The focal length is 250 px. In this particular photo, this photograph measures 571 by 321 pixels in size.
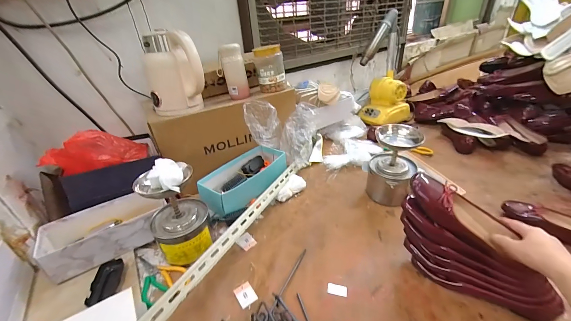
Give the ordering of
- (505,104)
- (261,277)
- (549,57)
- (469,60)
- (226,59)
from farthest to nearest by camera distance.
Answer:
(469,60) > (505,104) > (549,57) > (226,59) > (261,277)

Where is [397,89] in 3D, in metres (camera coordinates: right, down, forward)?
(0.532, -0.337, 1.194)

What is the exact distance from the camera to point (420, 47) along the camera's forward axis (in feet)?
5.47

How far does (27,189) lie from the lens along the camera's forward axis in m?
0.66

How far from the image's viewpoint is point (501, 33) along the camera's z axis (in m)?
2.06

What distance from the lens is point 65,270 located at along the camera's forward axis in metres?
0.60

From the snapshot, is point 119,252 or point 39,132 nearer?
point 119,252

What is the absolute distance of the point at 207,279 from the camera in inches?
22.99

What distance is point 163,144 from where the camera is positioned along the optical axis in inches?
31.19

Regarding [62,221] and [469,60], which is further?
[469,60]

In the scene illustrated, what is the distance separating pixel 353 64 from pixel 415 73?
58.3 cm

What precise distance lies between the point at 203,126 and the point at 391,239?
0.65 metres

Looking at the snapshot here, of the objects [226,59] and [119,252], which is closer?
[119,252]

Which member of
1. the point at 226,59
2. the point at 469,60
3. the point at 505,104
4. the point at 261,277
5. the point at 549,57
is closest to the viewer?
the point at 261,277

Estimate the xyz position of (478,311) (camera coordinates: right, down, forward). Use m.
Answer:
(0.387, 0.303, 0.501)

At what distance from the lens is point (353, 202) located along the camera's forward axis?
0.79 metres

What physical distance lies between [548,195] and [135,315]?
1.16 m

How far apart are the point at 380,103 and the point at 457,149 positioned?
430mm

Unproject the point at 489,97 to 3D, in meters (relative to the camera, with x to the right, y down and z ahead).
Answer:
(0.887, -0.274, 1.089)

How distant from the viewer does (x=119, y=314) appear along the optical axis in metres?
0.47

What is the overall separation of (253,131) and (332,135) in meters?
0.44

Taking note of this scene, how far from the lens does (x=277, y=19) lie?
105.2cm

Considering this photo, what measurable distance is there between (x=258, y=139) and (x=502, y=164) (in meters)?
0.91
